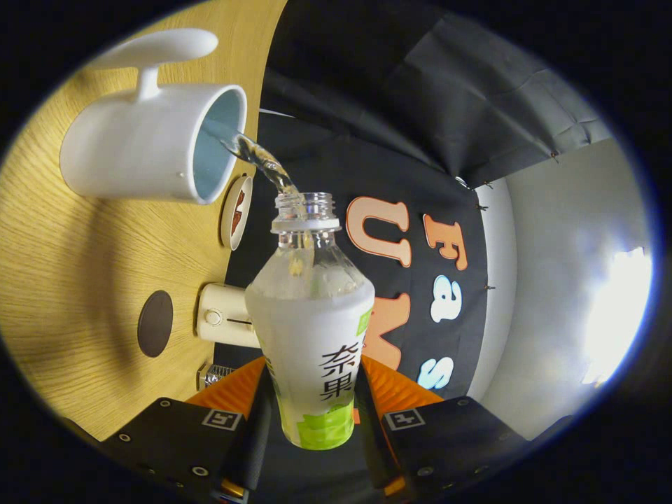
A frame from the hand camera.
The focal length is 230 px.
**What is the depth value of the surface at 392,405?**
8 cm.

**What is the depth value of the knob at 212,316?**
33 cm.

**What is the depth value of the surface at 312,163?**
82 cm.

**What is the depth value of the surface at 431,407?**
7 cm.

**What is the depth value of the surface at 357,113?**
79 cm.

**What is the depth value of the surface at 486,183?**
119 cm.

